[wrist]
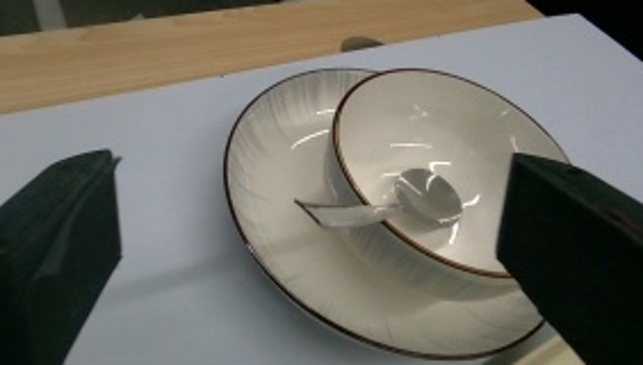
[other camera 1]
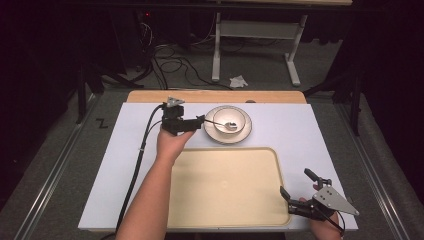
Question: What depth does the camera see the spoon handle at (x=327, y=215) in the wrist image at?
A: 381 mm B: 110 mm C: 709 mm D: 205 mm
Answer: D

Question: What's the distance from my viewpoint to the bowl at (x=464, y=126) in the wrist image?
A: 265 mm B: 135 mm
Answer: A

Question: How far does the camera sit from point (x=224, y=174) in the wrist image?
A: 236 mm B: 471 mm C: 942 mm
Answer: A

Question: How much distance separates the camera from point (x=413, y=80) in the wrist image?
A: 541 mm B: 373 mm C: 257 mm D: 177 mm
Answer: C

